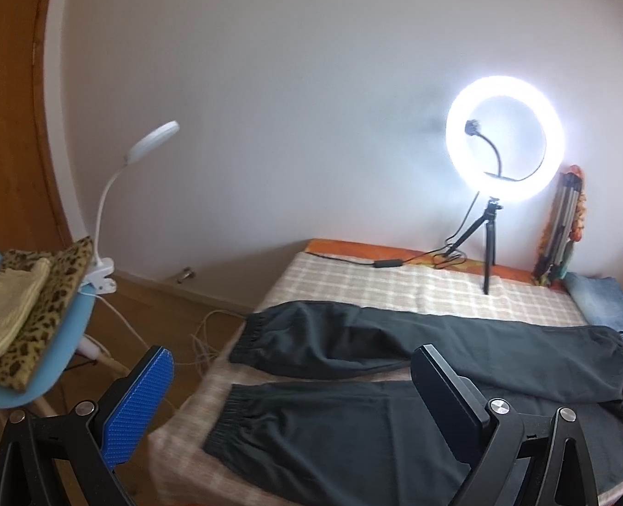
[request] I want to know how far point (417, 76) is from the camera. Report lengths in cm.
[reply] Somewhere near 50.0 cm.
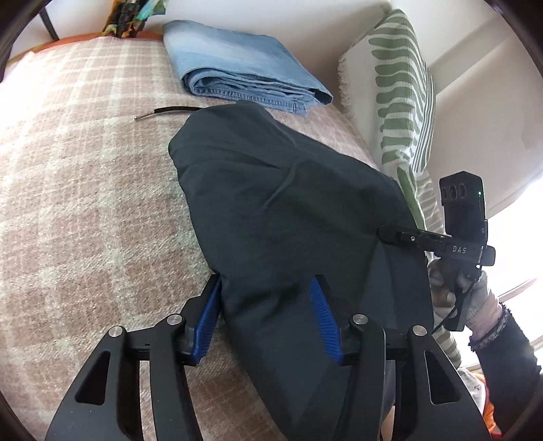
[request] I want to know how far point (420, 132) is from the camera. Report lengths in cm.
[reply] Somewhere near 57.0 cm.
